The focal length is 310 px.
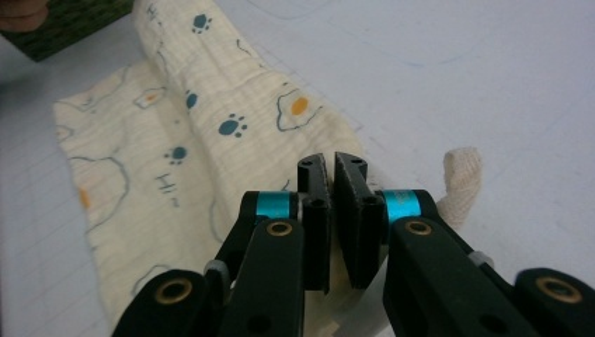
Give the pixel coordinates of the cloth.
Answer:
[211,141]

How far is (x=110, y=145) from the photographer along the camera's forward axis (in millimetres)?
240

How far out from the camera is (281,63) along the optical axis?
249mm

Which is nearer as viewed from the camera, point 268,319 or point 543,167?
point 268,319

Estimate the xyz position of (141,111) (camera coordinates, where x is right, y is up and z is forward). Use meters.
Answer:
(-0.131, 0.047, 0.255)

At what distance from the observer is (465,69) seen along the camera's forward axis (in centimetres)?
20.5

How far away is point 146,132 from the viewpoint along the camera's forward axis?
23.9 cm

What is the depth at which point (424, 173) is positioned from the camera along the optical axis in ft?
0.560

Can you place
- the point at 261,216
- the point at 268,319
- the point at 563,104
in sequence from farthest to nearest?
the point at 563,104 → the point at 261,216 → the point at 268,319

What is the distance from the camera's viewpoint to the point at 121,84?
28.2cm

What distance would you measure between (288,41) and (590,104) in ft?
0.687

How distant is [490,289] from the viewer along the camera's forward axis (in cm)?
5.0

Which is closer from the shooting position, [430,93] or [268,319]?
[268,319]

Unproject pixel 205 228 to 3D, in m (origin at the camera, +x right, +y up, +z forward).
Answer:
(-0.054, -0.036, 0.181)

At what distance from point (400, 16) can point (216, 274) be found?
26.0 cm

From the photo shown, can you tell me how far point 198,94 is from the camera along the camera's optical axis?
206 millimetres

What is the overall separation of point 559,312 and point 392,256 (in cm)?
3.0
